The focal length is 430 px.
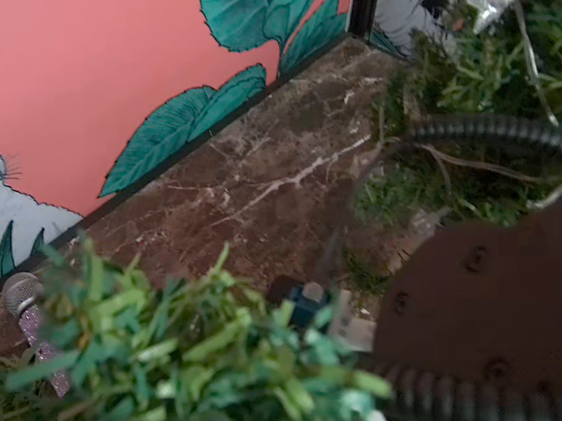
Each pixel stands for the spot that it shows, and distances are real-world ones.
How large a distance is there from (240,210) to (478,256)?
0.481 m

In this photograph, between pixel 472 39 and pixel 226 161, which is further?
pixel 226 161

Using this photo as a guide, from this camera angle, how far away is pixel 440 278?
0.126 meters

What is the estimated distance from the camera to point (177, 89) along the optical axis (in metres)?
0.625

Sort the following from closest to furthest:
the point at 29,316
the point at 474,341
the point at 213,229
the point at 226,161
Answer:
the point at 474,341 → the point at 29,316 → the point at 213,229 → the point at 226,161

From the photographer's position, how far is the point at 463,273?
119 mm

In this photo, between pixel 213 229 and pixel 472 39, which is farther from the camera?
pixel 213 229

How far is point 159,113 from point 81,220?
0.618 ft

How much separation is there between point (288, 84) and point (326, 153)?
0.156 meters

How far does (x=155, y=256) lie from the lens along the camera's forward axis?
539 millimetres

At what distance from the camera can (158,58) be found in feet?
1.879

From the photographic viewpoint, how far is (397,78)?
0.382 meters

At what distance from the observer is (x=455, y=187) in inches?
12.84

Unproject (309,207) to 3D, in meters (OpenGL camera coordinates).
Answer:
(0.030, 0.002, -0.591)

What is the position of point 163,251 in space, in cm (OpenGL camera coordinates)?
(-15.5, -4.9, -54.5)

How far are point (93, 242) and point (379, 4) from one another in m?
0.621

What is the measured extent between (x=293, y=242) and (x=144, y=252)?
0.626 feet

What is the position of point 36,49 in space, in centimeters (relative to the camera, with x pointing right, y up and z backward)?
(-26.8, 16.7, -43.8)

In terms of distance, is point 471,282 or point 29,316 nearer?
point 471,282

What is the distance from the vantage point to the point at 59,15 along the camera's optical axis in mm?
441

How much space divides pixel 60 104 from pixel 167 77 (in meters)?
0.161

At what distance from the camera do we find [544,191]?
293 mm

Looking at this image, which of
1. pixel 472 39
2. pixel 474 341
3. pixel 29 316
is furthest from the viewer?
pixel 29 316
